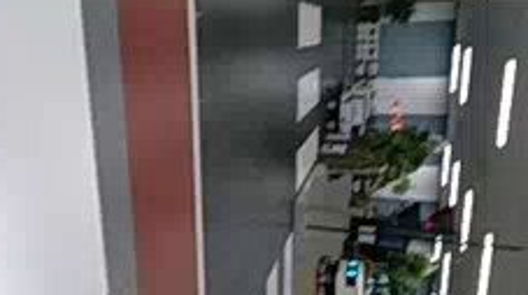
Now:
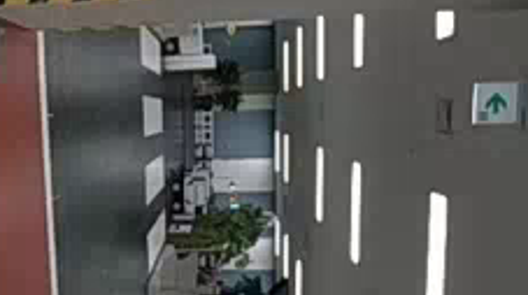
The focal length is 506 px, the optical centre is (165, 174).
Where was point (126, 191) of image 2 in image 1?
[276, 106]
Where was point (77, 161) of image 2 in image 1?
[224, 72]
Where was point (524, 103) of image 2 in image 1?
out of view
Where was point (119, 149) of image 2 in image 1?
[270, 61]
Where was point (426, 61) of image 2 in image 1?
out of view
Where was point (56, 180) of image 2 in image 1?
[203, 85]
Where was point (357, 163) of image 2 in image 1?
out of view
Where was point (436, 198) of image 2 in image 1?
out of view
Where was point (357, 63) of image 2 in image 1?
out of view
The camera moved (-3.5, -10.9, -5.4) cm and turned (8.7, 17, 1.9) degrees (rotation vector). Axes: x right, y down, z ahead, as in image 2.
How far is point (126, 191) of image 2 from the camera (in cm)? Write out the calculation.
Match in image 1: (276, 106)
Lens distortion: small
Corrected for the turn = (276, 106) rotated by (-8.7, -17, -1.9) degrees = (123, 183)
Parallax in y = 183 - 191 = -8 px, too small to triangulate
Estimated depth: about 557.2 cm
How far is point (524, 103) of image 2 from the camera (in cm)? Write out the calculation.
Match in image 1: out of view, so can't triangulate
Estimated depth: about 267.8 cm
